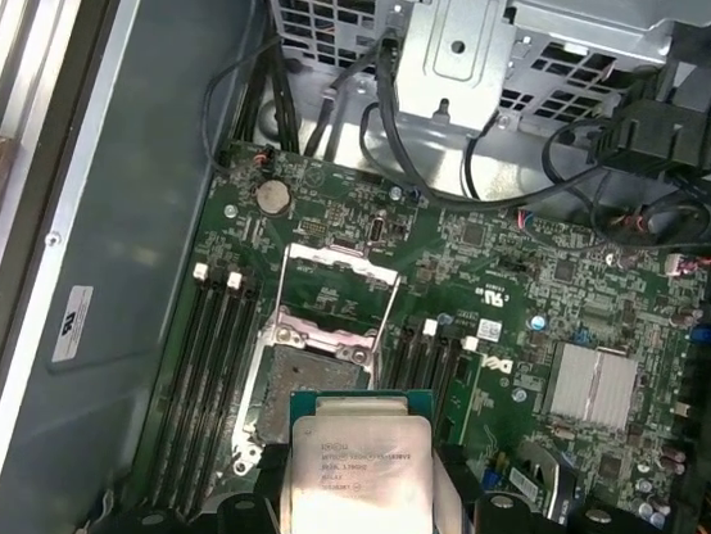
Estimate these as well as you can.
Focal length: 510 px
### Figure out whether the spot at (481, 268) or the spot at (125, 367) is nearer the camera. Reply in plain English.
the spot at (125, 367)

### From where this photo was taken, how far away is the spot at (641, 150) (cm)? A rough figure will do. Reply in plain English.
Roughly 24 cm.

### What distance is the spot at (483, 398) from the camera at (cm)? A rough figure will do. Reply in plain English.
It's 30 cm away.

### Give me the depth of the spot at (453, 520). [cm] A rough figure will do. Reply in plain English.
I'd say 12 cm.

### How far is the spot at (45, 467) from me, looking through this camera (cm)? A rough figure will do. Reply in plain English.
About 20 cm from the camera.

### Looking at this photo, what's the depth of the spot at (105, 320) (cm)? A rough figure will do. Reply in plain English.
The camera is 22 cm from the spot at (105, 320).

